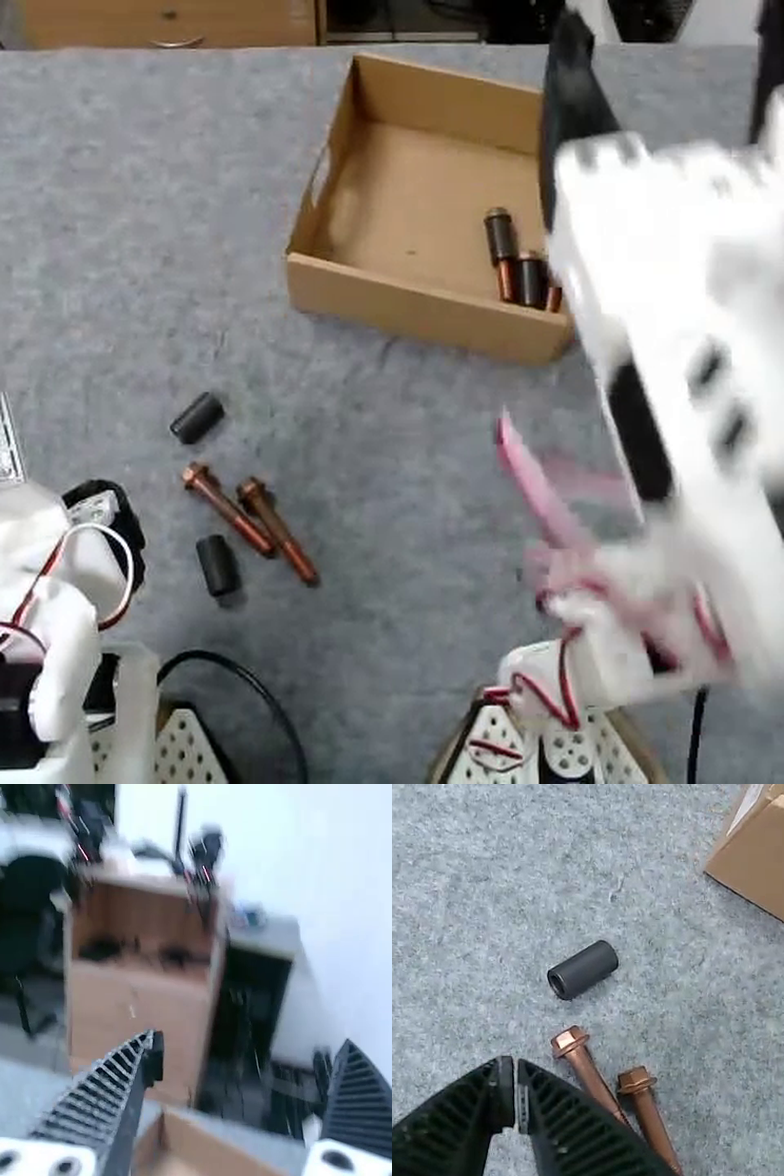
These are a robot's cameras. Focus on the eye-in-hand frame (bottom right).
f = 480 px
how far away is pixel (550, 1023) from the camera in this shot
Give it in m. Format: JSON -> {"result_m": 0.240}
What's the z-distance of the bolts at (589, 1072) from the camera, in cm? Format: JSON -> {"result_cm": 21.6}
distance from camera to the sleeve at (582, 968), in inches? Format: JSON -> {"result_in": 9.2}
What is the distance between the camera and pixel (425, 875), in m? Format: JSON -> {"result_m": 0.252}
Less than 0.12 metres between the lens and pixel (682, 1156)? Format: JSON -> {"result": false}
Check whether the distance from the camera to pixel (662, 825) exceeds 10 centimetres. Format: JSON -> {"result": true}
